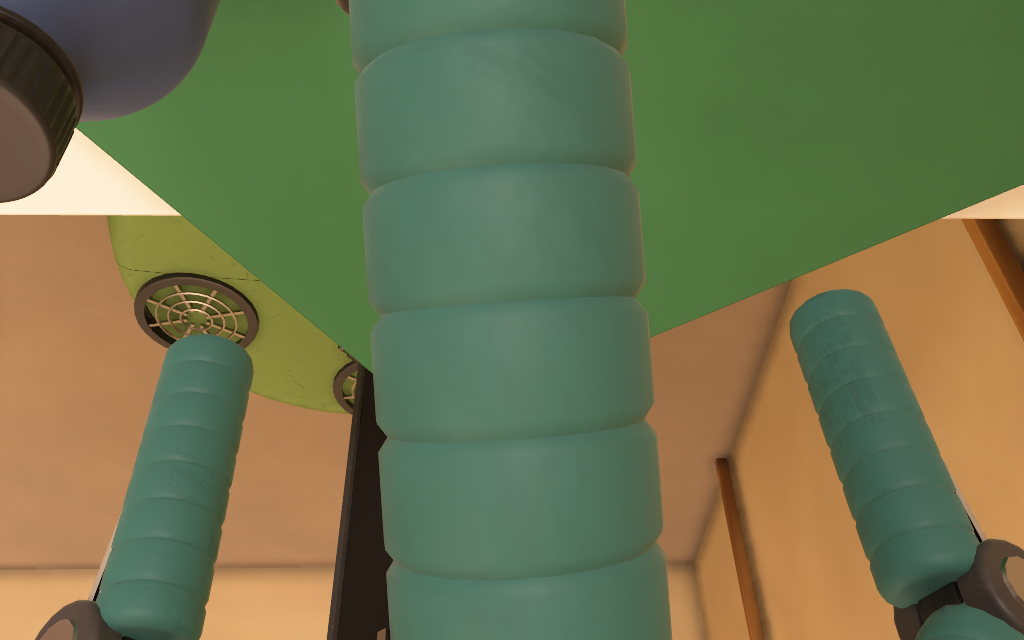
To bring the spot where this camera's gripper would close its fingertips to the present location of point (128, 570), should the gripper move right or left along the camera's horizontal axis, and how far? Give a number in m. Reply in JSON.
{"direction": "left", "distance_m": 0.049}

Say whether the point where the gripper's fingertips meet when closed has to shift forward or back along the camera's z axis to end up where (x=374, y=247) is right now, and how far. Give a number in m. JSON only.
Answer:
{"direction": "back", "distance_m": 0.087}

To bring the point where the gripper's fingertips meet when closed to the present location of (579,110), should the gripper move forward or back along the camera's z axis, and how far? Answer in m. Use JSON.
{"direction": "back", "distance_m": 0.090}

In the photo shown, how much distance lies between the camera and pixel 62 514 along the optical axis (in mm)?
1831

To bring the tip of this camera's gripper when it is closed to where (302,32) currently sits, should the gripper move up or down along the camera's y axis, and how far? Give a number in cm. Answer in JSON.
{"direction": "up", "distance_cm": 6.3}

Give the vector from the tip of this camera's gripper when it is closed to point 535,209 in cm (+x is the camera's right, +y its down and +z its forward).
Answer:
(0.1, 1.3, -9.1)

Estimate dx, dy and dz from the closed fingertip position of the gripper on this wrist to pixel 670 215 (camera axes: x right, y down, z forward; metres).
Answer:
(0.053, -0.018, 0.184)

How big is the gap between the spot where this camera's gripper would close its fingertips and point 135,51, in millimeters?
79

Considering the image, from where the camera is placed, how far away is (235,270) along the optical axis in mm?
1019

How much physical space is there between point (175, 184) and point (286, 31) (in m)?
0.070

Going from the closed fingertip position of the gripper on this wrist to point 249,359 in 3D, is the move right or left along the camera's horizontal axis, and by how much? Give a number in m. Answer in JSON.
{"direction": "left", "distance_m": 0.042}

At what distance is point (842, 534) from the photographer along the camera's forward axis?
3.922 feet

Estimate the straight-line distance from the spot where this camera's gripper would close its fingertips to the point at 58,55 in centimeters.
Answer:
7.6

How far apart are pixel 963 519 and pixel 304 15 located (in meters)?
0.210

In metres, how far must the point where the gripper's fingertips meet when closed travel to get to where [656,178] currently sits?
0.180

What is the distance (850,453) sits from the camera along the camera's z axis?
131 mm

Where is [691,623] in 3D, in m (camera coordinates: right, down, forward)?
(0.370, 0.625, 1.944)

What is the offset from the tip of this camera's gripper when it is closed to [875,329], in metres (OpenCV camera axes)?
(0.055, 0.019, 0.010)

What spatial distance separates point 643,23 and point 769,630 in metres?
1.414

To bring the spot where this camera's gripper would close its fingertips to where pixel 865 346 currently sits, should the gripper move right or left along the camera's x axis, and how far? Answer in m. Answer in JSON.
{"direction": "right", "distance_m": 0.052}
